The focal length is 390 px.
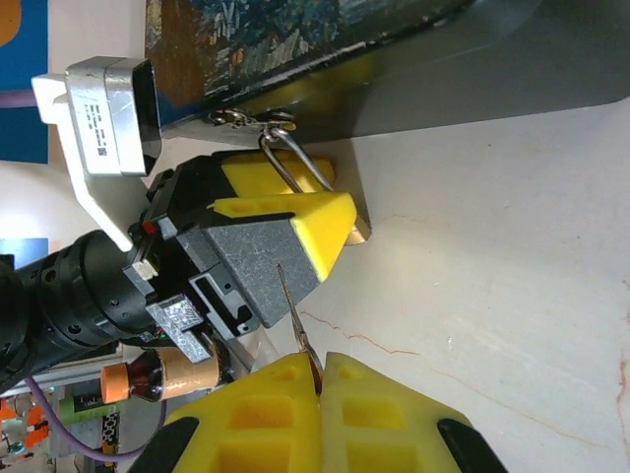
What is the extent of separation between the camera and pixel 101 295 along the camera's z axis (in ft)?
0.602

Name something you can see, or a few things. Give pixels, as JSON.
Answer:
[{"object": "key", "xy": [296, 325]}]

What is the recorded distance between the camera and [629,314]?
11.3 cm

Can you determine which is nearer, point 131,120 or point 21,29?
point 131,120

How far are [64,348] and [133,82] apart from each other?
0.138 metres

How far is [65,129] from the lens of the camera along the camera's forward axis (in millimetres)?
146

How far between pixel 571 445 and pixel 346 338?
0.377ft

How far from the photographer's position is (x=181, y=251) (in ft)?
0.576

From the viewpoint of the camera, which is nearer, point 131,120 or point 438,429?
point 438,429

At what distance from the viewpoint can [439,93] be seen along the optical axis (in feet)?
0.378

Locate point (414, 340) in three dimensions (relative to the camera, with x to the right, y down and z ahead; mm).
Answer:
(47, 48, 179)

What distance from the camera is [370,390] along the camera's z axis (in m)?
0.073

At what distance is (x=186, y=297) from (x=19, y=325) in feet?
0.253

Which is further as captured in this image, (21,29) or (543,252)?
(21,29)

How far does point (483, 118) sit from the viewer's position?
14.7cm

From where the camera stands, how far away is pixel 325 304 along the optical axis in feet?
0.770

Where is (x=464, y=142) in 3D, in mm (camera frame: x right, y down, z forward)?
(62, -38, 158)

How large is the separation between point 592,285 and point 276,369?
104mm
